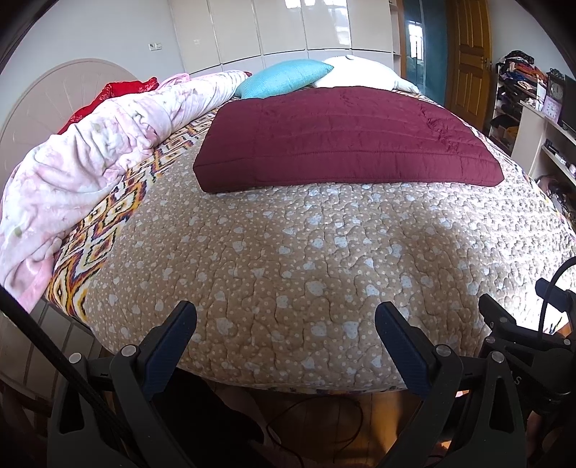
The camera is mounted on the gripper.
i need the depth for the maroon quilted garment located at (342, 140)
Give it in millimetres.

It's 267mm away.

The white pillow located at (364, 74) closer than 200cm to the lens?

yep

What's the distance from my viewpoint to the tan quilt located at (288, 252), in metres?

Roughly 0.233m.

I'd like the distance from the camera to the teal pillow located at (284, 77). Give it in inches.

Estimated at 29.6in.

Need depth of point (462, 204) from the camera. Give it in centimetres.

Roughly 24.6cm from the viewpoint.

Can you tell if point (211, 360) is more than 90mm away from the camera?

yep

